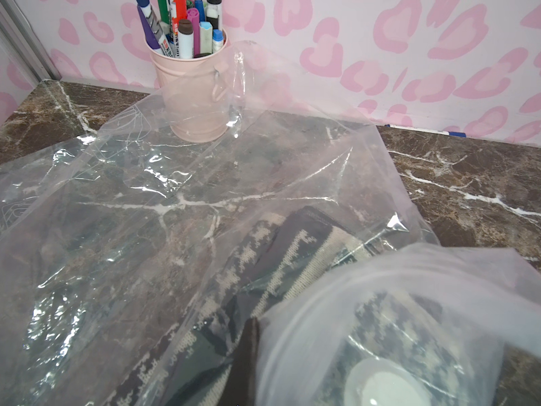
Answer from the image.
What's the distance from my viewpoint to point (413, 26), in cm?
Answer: 32.3cm
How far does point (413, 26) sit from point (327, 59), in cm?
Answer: 11.6cm
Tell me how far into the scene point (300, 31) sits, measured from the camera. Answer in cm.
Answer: 33.2cm
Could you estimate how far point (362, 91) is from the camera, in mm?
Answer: 398mm
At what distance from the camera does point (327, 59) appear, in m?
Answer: 0.360m
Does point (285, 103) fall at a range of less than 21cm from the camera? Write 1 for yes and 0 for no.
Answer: 0
